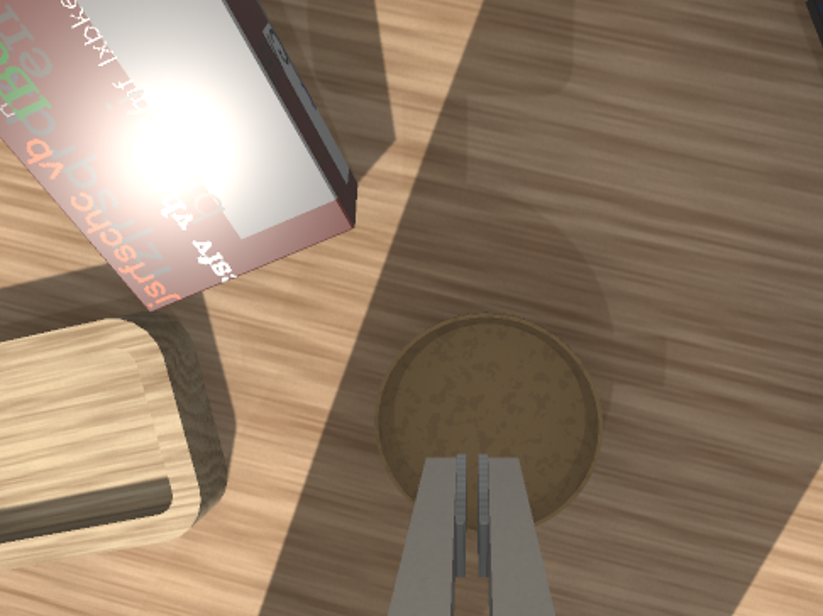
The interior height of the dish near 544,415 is 7 mm.
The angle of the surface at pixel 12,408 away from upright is 90 deg.
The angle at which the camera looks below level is 78 deg.
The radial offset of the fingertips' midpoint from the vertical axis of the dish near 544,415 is 9 mm.
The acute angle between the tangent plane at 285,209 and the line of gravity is 60 deg.
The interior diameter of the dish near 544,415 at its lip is 54 mm.
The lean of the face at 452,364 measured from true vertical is 90 deg.
